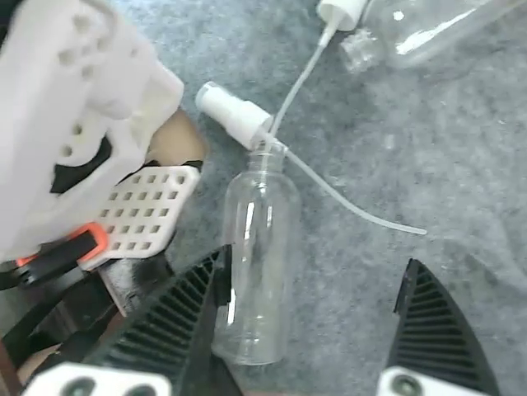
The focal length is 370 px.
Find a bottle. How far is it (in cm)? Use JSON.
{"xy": [262, 198], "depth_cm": 20.7}
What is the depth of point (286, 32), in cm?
22.7
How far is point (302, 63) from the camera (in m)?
0.225
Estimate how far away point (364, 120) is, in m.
0.218
